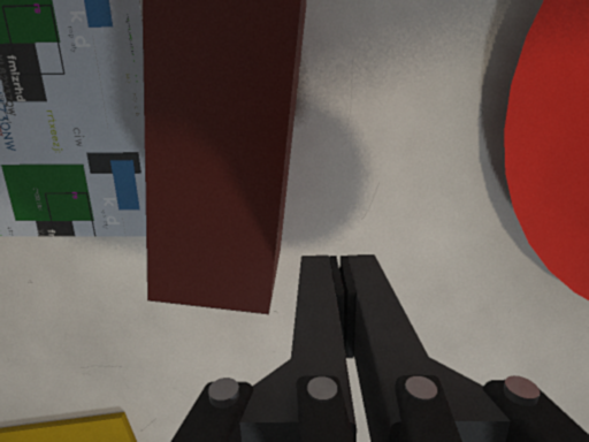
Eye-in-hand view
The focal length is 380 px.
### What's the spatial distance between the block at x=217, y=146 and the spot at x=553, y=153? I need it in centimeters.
Around 12.0 cm

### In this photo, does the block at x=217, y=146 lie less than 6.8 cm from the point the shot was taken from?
No

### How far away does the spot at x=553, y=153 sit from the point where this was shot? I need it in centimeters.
Around 13.6 cm

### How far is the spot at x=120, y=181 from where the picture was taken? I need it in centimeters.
Around 15.6 cm

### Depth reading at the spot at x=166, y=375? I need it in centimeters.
Around 18.7 cm

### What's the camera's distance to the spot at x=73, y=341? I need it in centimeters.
Around 18.3 cm

